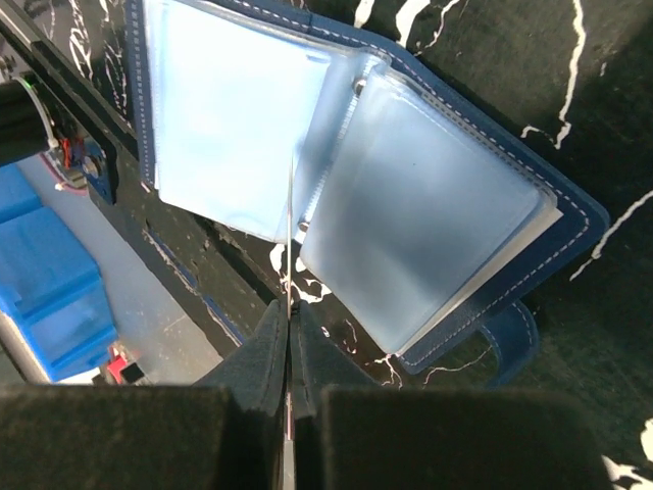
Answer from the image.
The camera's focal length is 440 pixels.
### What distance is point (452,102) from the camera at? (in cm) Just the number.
12.3

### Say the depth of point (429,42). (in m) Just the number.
0.125

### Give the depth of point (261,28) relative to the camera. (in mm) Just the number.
125

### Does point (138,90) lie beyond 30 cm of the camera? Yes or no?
no

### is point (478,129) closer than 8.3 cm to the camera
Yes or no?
no

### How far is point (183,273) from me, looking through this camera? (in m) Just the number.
0.343

